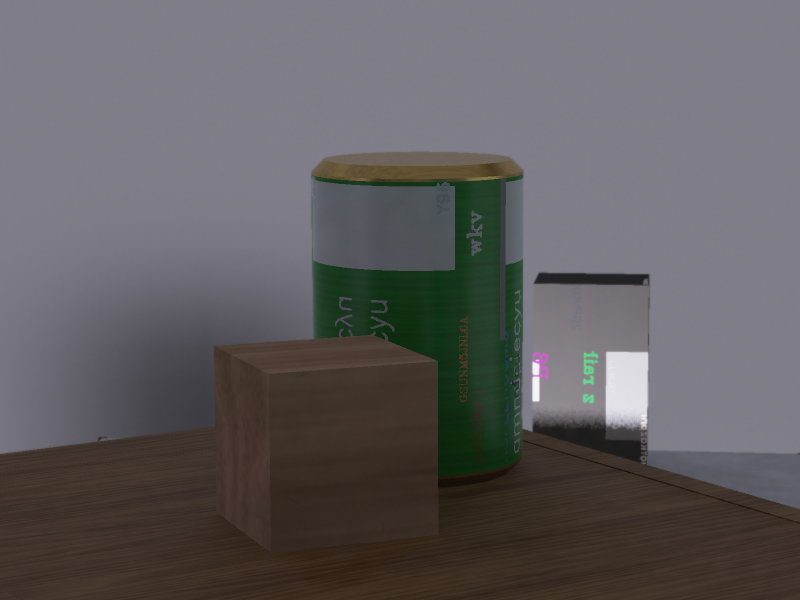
The actual distance between the can at (432,285) and the block at (326,441) is close to 8.8cm.
From the viewpoint of this photo, the block at (326,441) is 63.2cm away.
Judging by eye, the can at (432,285) is 69.8cm from the camera.
Between the point at (442,224) and the point at (634,292), the one more in the foreground is the point at (442,224).
From the lens, the point at (279,348) is about 66.6cm away.
Between the point at (469,494) and the point at (634,292), the distance is 103.8cm.
